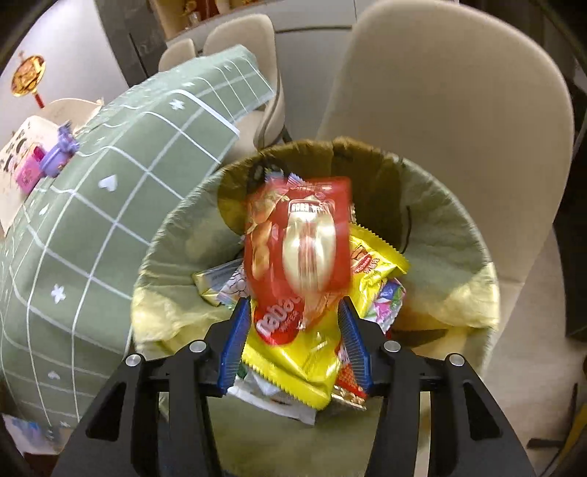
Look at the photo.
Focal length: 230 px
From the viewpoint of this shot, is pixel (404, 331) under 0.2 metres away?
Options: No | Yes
Yes
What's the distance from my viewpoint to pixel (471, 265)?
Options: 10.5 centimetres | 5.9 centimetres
10.5 centimetres
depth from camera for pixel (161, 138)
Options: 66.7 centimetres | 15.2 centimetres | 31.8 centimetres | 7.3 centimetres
15.2 centimetres
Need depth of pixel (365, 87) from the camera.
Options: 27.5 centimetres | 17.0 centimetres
27.5 centimetres
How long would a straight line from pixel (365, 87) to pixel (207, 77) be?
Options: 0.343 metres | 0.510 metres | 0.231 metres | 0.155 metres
0.231 metres
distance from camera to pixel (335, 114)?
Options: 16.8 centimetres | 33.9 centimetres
33.9 centimetres
